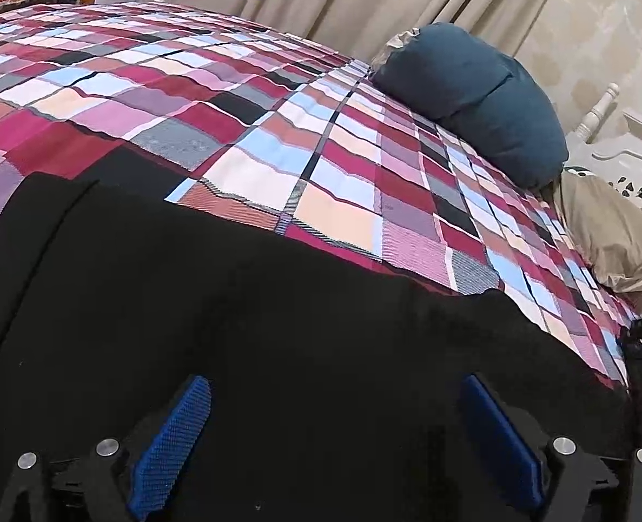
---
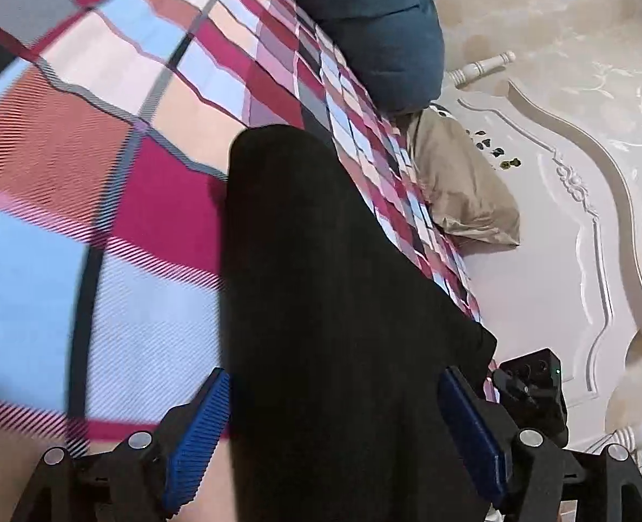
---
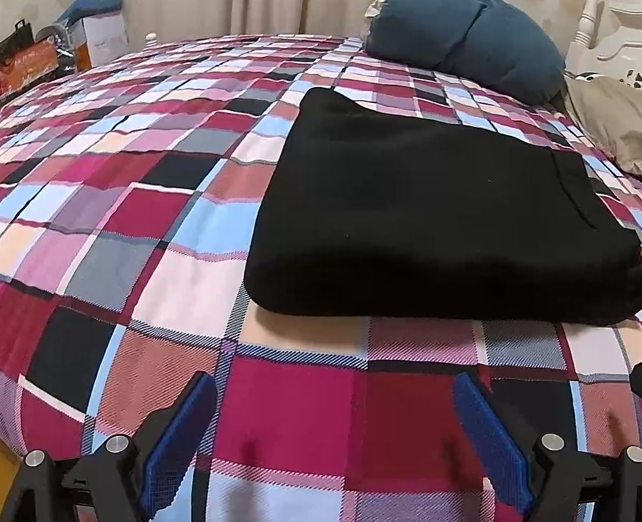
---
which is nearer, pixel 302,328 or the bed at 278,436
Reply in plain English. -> I'd say the bed at 278,436.
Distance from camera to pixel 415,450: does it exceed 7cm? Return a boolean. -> true
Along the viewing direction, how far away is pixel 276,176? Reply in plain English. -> 18.9cm or so.
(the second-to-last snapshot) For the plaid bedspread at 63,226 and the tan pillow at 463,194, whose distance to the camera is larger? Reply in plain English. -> The tan pillow, by depth.
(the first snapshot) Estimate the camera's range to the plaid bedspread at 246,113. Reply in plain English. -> I'd say 31.5cm.
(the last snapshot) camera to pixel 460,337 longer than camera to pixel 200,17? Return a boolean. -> false
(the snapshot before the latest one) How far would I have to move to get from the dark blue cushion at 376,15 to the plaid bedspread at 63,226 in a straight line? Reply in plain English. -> About 73.8cm apart.
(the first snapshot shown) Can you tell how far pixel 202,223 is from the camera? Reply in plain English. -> The depth is 15.0cm.
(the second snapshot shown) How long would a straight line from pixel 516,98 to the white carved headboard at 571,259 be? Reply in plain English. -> Somewhere around 68.9cm.
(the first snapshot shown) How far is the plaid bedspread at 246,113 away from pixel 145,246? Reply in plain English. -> It's about 23.9cm.
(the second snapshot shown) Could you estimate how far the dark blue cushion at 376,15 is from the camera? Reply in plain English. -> Estimated at 56.7cm.
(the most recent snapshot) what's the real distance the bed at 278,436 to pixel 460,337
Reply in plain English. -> Best guess: 11.2cm.
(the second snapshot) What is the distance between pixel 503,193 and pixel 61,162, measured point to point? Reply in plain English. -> I get 94.9cm.
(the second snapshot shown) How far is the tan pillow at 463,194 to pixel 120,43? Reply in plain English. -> Close to 74.7cm.
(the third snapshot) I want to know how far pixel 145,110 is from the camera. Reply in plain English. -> Pixel 145,110 sits about 40.4cm away.
